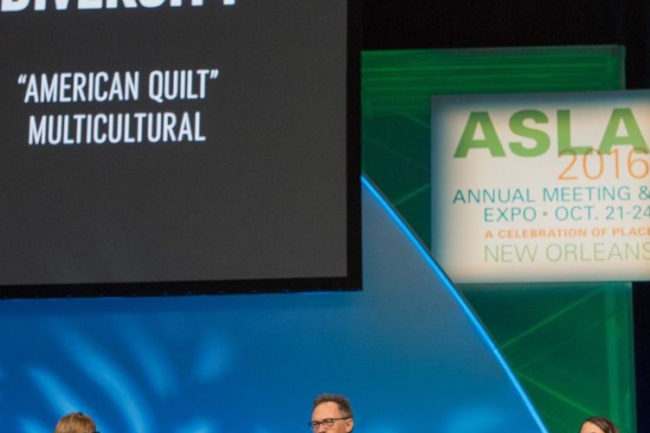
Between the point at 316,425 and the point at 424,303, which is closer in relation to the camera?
the point at 316,425

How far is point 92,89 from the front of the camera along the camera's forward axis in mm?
5831

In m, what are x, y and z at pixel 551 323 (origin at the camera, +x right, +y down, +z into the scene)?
(0.95, 0.45, 6.79)

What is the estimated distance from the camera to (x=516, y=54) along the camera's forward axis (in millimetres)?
7037

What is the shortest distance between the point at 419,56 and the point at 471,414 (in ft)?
5.81

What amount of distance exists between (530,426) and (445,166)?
1163mm

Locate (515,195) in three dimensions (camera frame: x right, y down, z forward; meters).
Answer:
(0.77, -0.09, 6.54)

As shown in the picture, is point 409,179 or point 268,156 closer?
point 268,156

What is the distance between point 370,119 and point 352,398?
150cm

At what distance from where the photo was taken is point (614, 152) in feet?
21.3

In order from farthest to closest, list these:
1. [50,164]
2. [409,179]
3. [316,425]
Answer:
[409,179] > [50,164] > [316,425]

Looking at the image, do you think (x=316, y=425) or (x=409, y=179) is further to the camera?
(x=409, y=179)

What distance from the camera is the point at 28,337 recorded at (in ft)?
20.0

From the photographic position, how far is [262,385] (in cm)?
607

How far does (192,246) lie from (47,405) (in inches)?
35.4

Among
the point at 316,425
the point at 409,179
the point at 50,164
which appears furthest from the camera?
the point at 409,179

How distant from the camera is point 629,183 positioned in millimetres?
6449

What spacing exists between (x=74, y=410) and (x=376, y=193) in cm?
142

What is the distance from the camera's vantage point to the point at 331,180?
18.7 feet

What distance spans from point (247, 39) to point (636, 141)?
168cm

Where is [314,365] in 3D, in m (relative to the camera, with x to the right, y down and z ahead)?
(-0.04, 0.56, 6.09)

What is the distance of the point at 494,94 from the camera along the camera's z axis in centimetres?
658

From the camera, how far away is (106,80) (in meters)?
5.84
